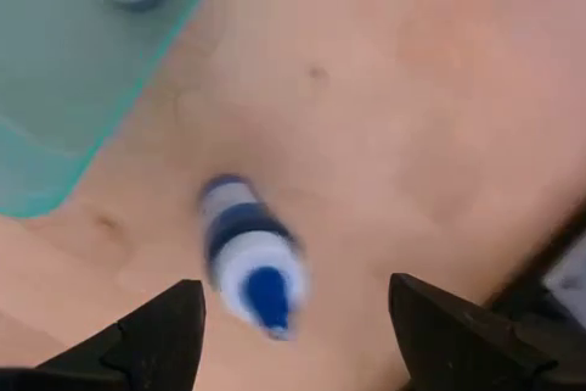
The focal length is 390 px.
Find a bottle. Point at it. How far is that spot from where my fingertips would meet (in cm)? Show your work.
Where the fingertips would meet: at (298, 287), depth ≈ 10.9 cm
Bottle: at (257, 274), depth ≈ 12.3 cm
Forward = object depth - fingertip depth = 12.3 - 10.9 = 1.4 cm
Right of the fingertips ≈ -1.2 cm
Down from the fingertips ≈ -0.2 cm
Total distance = √(forward² + right² + down²) = √(1.4² + (-1.2)² + (-0.2)²) = 1.9 cm
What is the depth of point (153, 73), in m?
0.186
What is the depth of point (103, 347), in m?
0.064
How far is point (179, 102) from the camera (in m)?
0.192
